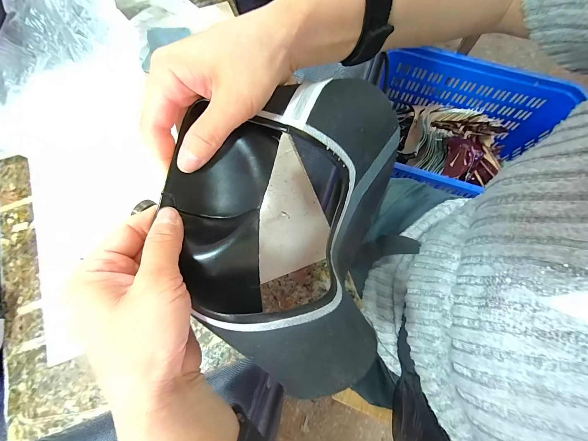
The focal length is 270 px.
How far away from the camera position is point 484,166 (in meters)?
0.817

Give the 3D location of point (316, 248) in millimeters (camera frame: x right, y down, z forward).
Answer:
(23, 29, 282)

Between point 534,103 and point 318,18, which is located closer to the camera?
point 318,18

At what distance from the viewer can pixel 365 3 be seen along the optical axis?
180mm

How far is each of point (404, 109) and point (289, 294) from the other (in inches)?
35.98

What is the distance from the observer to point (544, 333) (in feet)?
0.472

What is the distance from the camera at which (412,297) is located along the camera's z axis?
28.6 centimetres

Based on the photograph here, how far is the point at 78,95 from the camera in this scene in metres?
0.314

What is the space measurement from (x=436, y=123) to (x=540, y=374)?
3.033 ft

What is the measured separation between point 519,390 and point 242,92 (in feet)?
0.720

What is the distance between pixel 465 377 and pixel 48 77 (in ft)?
1.566

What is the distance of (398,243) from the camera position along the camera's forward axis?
1.170 feet

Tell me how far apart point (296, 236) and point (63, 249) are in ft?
0.799

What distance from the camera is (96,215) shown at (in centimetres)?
30.0

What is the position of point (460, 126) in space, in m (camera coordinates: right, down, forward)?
(0.524, -0.295, 0.859)

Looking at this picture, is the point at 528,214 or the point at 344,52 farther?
the point at 344,52

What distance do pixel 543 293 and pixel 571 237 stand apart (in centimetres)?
3.4

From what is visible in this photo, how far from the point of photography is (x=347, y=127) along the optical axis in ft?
0.628

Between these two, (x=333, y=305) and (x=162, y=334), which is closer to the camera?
(x=162, y=334)

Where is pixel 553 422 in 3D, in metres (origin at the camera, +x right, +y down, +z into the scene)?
(0.120, 0.094, 0.127)

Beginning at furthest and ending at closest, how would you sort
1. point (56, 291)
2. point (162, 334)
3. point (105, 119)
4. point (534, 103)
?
1. point (534, 103)
2. point (105, 119)
3. point (56, 291)
4. point (162, 334)

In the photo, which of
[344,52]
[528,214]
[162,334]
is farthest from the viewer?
[344,52]

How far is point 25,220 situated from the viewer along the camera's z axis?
295 millimetres
